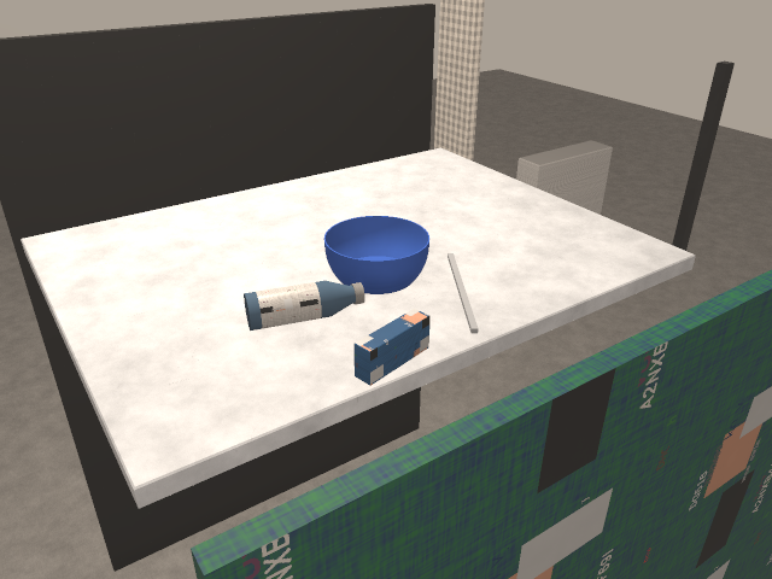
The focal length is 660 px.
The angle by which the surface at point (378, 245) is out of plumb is 26 degrees.
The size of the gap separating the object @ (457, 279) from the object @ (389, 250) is 5 cm.
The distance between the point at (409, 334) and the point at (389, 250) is 29 cm.
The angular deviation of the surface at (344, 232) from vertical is 6 degrees.
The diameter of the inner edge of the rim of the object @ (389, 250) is 16 cm.
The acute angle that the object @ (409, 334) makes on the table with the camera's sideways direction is 47 degrees.
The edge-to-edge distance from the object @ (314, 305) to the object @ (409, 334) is 9 cm.
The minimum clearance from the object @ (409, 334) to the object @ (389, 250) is 11 cm.
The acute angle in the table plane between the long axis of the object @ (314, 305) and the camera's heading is 71 degrees.
